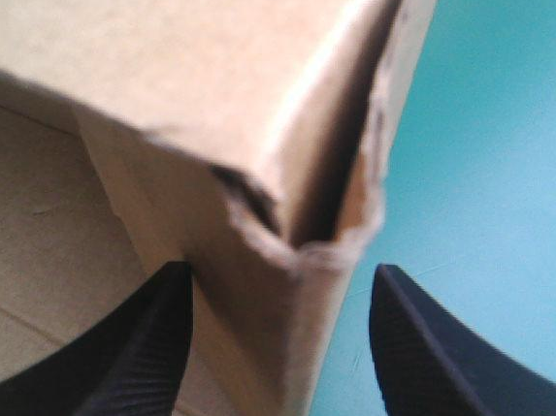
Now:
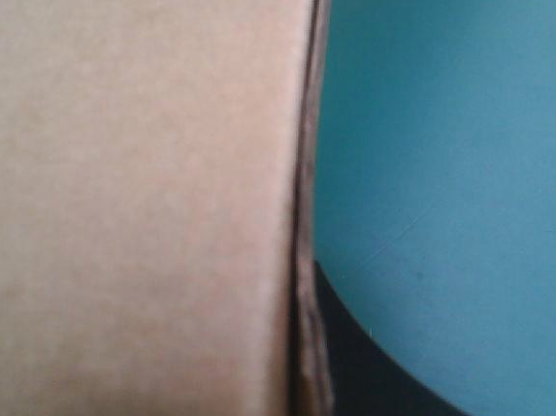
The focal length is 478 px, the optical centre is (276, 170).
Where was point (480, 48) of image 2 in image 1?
[547, 142]
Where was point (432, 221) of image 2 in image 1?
[449, 277]
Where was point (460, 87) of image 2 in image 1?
[517, 169]
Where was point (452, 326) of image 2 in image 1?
hidden
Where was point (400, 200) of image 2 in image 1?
[426, 246]
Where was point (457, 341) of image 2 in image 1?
hidden
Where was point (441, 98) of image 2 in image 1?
[496, 171]
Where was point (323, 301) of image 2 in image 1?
on the gripper
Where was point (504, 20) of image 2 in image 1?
out of view
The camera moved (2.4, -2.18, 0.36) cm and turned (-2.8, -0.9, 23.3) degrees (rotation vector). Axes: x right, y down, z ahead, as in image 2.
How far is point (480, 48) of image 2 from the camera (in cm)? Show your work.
In image 1: (547, 142)
Lens distortion: small
Without the rotation = (547, 142) rotated by (2.8, 0.9, -23.3) degrees = (521, 10)
Disparity in x = 521 − 480 = 41 px
Pixels from centre = 521 − 276 = 245 px
Depth = (focal length × move right − pixels from centre × move ahead) ÷ disparity = (478 × 2.4 − 245 × 0.36) ÷ 41 = (1147.2 − 88.2) ÷ 41 = 1059 ÷ 41 = 25.8 cm
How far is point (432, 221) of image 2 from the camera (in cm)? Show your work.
In image 1: (449, 277)
Lens distortion: small
Without the rotation = (449, 277) rotated by (2.8, 0.9, -23.3) degrees = (480, 176)
Disparity in x = 480 − 432 = 48 px
Pixels from centre = 480 − 276 = 204 px
Depth = (focal length × move right − pixels from centre × move ahead) ÷ disparity = (478 × 2.4 − 204 × 0.36) ÷ 48 = (1147.2 − 73.44) ÷ 48 = 1073.76 ÷ 48 = 22.4 cm
